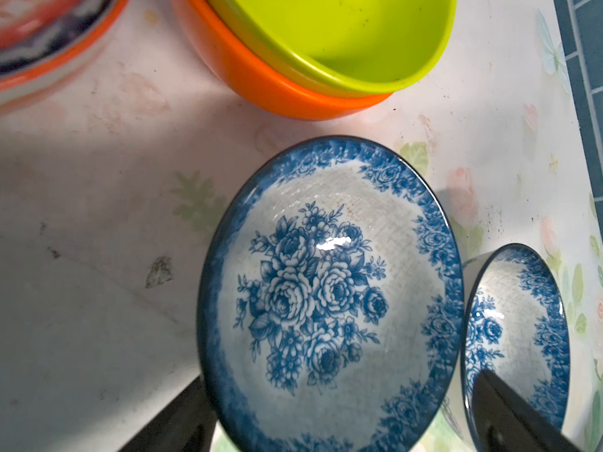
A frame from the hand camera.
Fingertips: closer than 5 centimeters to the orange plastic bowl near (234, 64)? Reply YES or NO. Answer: NO
